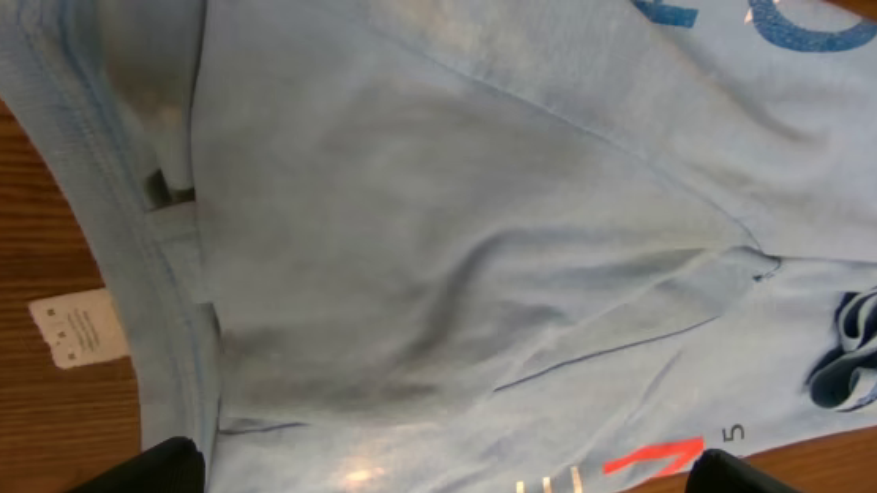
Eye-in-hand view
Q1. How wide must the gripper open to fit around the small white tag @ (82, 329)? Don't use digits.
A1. One inch.

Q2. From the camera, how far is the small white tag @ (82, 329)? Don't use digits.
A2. Seven inches.

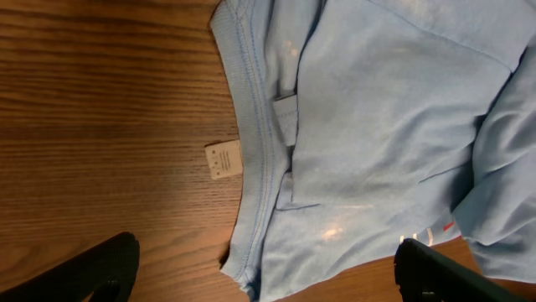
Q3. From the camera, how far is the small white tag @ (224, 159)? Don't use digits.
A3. Seven inches.

